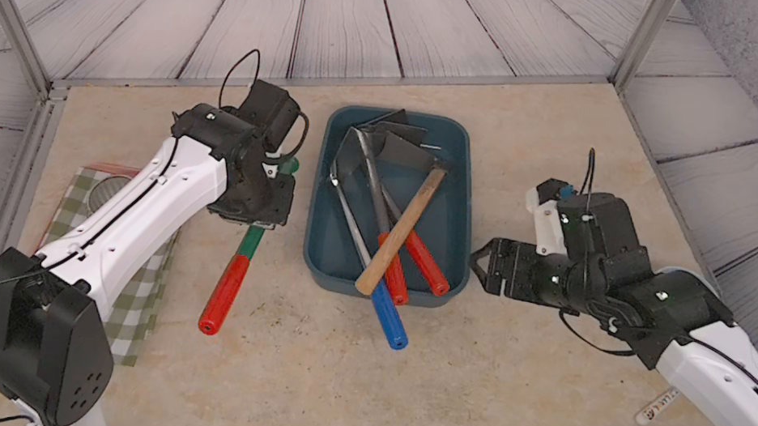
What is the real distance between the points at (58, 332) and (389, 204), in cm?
61.8
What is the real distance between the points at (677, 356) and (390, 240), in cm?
40.8
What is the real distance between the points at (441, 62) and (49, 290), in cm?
93.8
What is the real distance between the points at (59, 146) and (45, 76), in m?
0.19
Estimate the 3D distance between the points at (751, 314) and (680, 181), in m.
0.24
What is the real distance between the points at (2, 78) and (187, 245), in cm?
48.5
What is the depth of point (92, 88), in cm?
125.2
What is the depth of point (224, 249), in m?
0.99
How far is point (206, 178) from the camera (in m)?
0.56
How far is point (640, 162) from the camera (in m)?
1.11
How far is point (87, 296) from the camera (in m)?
0.46
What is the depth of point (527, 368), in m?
0.87
